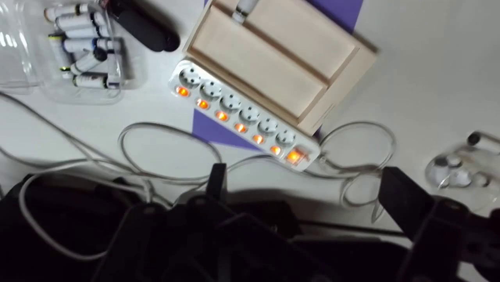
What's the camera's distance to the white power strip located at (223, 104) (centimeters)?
~54 cm
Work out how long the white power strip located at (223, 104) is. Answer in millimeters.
~310 mm
